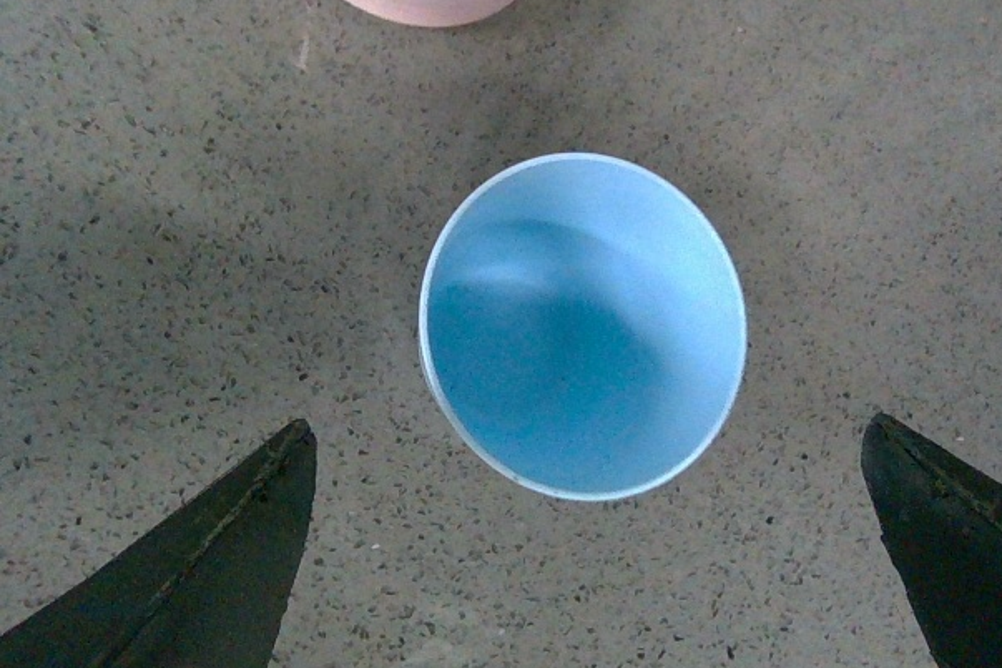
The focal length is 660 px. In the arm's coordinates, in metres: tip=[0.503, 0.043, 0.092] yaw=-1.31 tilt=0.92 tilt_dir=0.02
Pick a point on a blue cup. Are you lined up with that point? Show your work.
Blue cup: pixel (582, 319)
Where the gripper would land if lowered straight down: (511, 461)
Error right in the picture ≈ 0.041 m
Error up in the picture ≈ 0.054 m
Picture right, in the arm's axes = (cos(yaw), sin(yaw)) = (cos(-1.31), sin(-1.31)) = (0.258, -0.966)
Picture up, in the arm's axes = (-sin(yaw), cos(yaw)) = (0.966, 0.258)
Move = error right × picture right + error up × picture up = 0.041 × (0.258, -0.966) + 0.054 × (0.966, 0.258) = (0.063, -0.026) m
Target = tip + move = (0.503, 0.043) + (0.063, -0.026) = (0.566, 0.017) m
Length of the move = √(0.063² + (-0.026)²) = 0.068 m
Lined up (within 0.02 m)? 0.068 ≥ 0.02, so no
